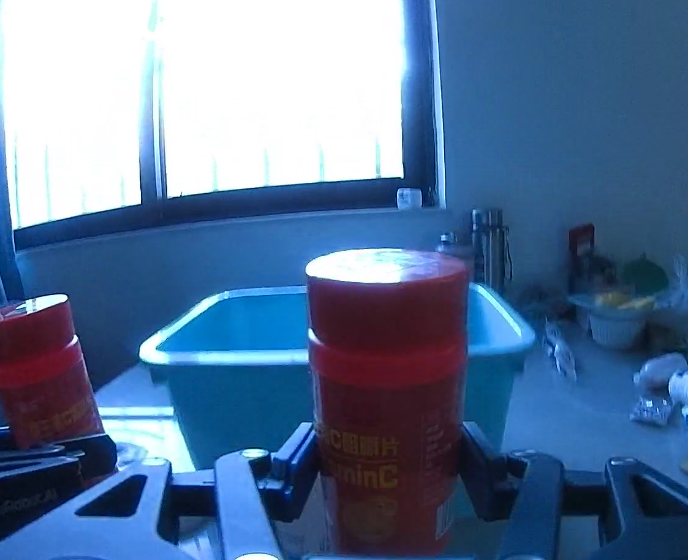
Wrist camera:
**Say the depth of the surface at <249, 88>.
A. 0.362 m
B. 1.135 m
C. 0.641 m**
B. 1.135 m

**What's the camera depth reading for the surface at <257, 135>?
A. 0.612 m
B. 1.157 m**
B. 1.157 m

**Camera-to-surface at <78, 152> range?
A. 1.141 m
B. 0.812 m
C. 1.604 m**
A. 1.141 m

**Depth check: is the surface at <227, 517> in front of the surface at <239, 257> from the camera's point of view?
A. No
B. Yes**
B. Yes

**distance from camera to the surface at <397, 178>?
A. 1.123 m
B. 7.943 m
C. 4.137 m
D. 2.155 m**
A. 1.123 m

